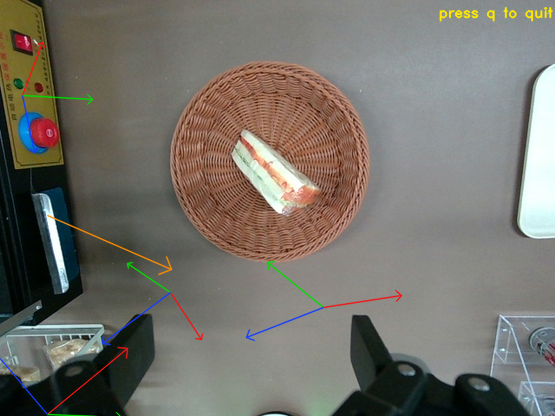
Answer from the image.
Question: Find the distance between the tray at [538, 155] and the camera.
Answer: Around 50.9 cm

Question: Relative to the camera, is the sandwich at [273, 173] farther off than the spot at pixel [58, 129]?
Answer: No

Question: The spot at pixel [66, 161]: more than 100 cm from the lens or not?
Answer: No

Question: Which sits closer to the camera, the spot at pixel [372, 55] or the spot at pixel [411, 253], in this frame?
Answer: The spot at pixel [372, 55]

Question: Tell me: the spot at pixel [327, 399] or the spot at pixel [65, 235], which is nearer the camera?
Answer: The spot at pixel [65, 235]

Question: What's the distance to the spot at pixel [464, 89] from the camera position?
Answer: Around 49.6 cm

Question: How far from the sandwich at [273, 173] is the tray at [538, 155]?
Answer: Around 40.9 cm

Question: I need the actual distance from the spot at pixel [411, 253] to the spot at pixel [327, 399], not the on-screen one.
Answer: Around 33.7 cm

